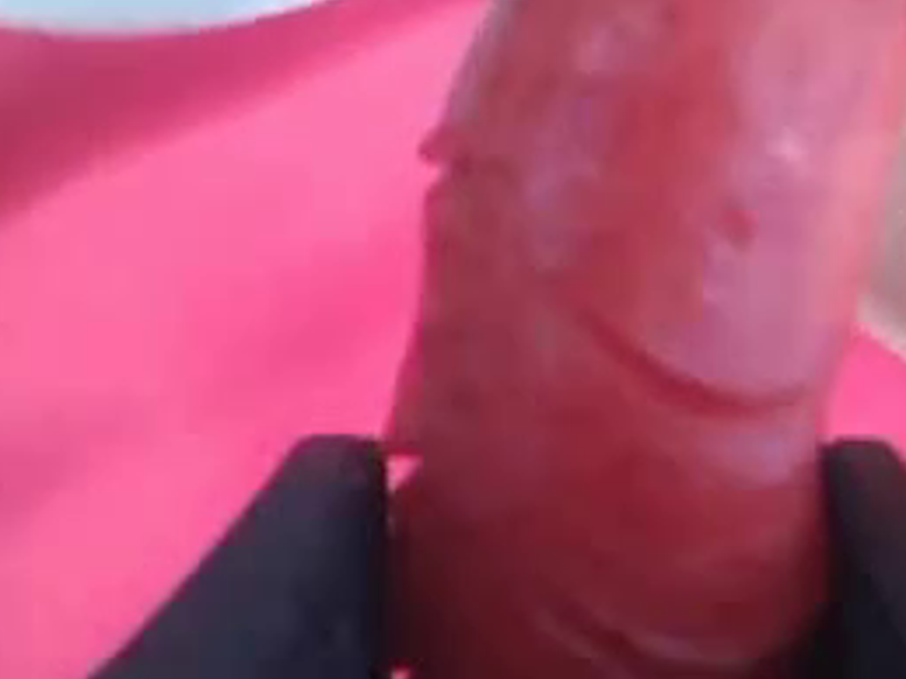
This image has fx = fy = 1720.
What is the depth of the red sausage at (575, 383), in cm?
10.3
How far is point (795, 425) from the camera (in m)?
0.102
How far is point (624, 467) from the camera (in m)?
0.098
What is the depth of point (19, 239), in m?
0.220
